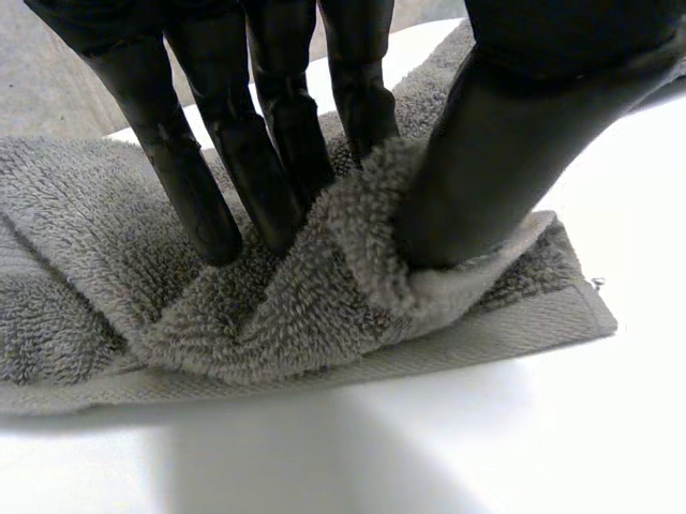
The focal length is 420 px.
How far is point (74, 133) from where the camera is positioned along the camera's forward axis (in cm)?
55.7

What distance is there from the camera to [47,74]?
521mm

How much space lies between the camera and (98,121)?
1.870 ft

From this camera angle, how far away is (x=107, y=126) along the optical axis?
22.79 inches

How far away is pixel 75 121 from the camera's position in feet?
1.82

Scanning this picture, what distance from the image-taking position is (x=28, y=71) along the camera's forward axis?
20.04 inches
